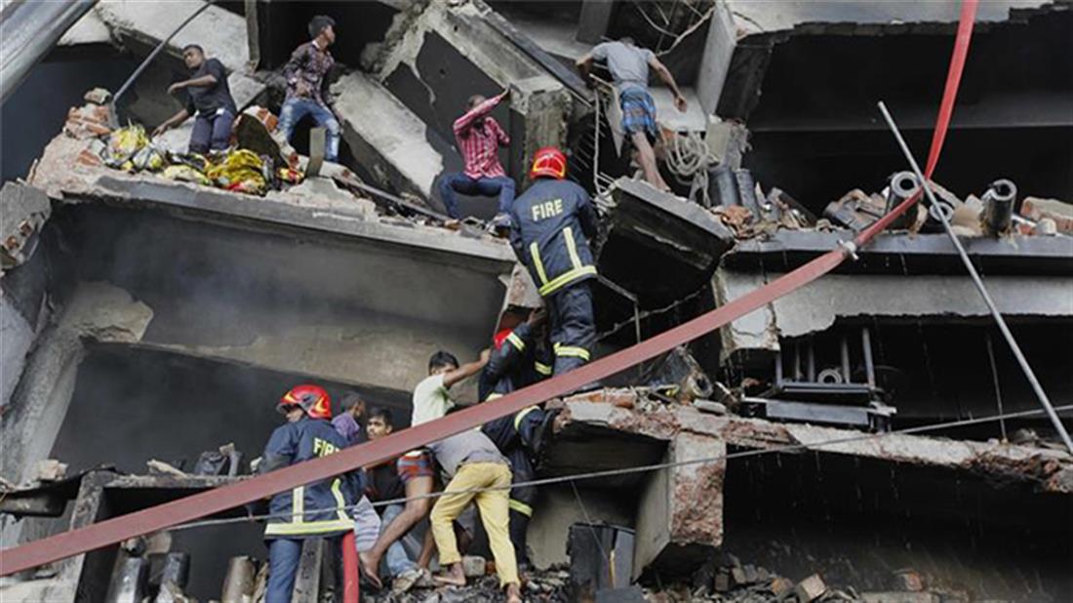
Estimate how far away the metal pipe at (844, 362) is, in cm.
917.2
